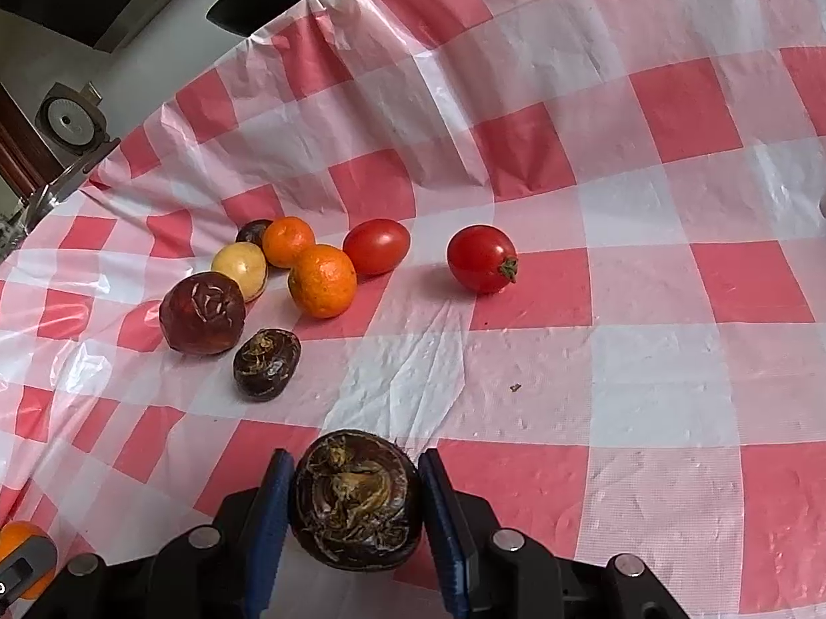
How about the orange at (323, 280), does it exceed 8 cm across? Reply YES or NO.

NO

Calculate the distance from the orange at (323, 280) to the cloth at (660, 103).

Approximately 21.6 cm

